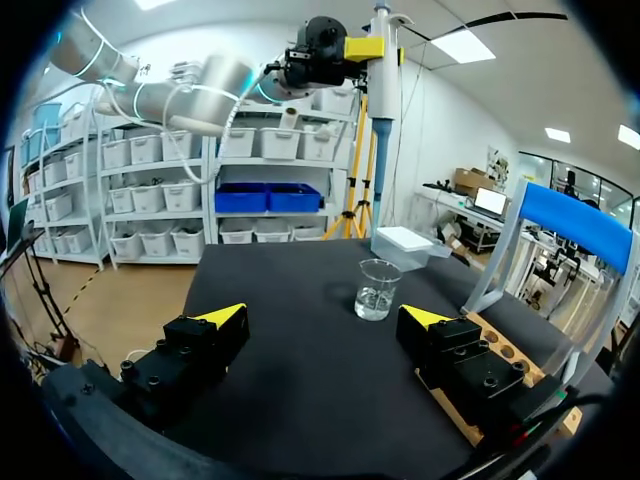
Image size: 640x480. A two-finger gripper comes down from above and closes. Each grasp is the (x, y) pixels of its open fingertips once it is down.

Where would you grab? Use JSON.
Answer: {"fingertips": [[349, 279], [403, 292]]}

